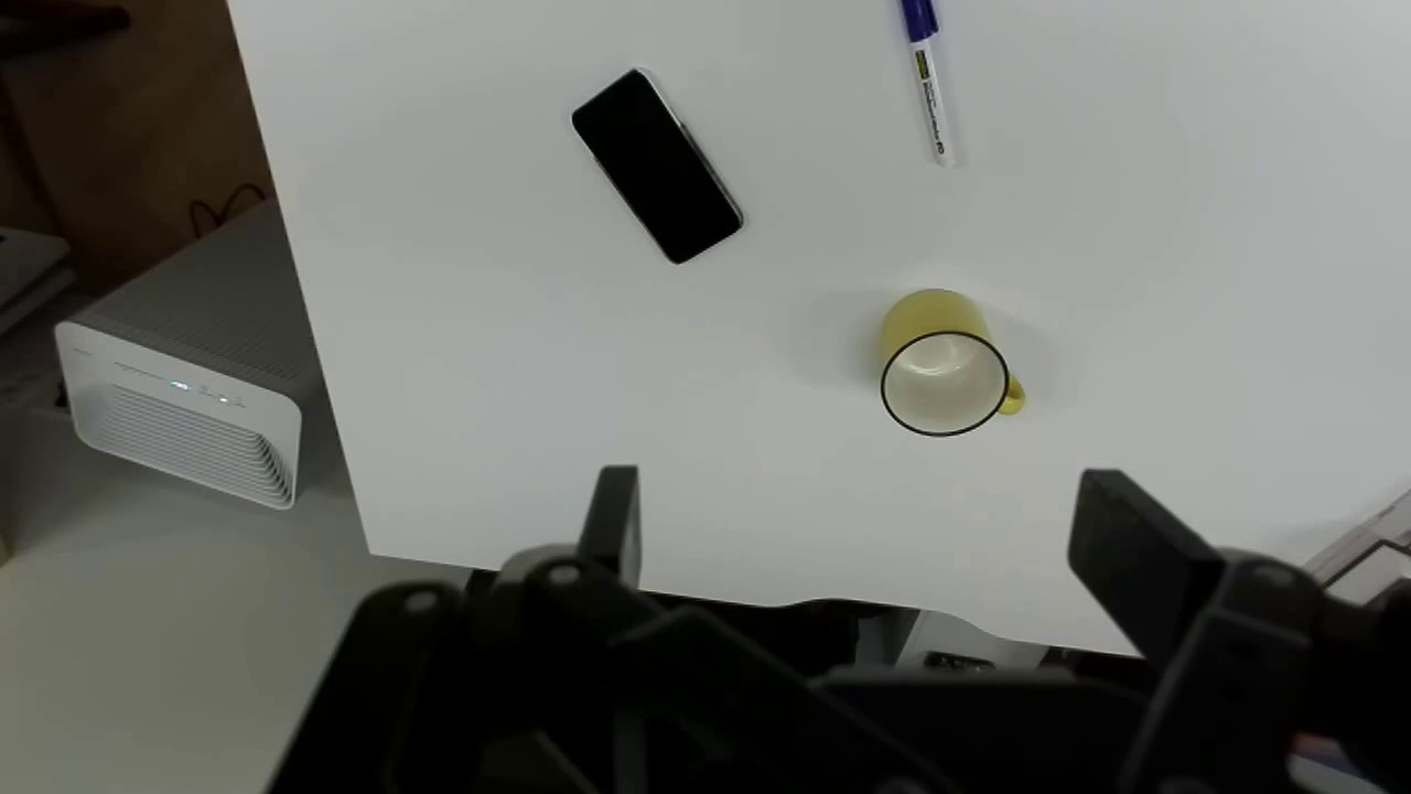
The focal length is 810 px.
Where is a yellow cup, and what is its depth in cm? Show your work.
Location: (948, 378)
Edge pixels: (900, 301), (971, 429)
Size in pixels = √((971 - 900)² + (429 - 301)²) = 146 px
Physical size ≈ 12.0 cm
Depth = focal length × physical size / size in pixels = 810 × 12.0 / 146 = 66.6 cm
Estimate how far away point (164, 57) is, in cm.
160.0
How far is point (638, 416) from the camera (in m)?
0.79
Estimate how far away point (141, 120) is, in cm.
167.7
